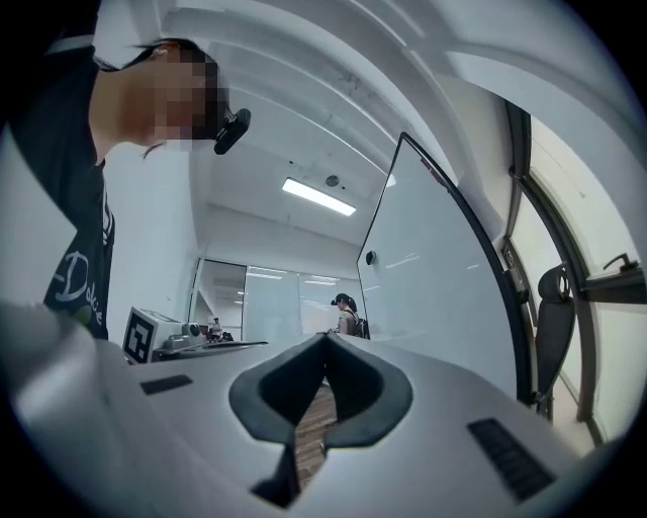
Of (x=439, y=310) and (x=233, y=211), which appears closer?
(x=439, y=310)

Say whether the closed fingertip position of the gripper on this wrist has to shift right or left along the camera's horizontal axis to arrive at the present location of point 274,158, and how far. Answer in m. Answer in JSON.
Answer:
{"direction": "left", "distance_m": 0.759}

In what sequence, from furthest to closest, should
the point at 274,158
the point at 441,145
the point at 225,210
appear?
1. the point at 225,210
2. the point at 274,158
3. the point at 441,145

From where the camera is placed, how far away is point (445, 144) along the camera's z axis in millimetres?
687

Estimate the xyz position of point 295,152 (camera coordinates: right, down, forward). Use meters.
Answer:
(-0.435, -1.538, 1.940)

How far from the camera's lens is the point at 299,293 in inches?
122.09

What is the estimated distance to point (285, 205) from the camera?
289.2 centimetres

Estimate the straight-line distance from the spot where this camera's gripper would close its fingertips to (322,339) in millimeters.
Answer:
9

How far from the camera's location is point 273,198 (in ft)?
8.835

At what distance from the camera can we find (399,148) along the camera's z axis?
1.633ft

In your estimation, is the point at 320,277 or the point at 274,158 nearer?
the point at 274,158

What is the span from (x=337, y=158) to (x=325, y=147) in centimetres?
26.6

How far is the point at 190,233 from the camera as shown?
1731 mm

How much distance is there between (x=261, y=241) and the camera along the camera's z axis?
3017 mm

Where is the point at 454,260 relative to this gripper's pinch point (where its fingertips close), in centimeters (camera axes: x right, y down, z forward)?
(35.5, -4.6, 23.4)

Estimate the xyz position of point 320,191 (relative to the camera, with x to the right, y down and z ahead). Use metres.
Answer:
(-0.065, -0.930, 2.038)

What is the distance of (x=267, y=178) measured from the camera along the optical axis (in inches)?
89.70

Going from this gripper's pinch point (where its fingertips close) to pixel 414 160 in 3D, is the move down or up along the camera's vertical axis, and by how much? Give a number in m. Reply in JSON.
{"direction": "up", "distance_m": 0.392}

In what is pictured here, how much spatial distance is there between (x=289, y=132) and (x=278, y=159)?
458 millimetres

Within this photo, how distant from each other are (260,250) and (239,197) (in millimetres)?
1104

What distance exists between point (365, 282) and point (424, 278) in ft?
2.728

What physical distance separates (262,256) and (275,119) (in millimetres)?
2340

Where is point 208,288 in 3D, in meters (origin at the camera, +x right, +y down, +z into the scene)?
(-2.123, 0.562, 2.348)

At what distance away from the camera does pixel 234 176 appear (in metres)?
2.119

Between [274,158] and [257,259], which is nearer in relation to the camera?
[274,158]

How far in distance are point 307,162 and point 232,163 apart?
1181 mm

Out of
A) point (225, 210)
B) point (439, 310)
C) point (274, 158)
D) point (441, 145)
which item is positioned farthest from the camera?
point (225, 210)
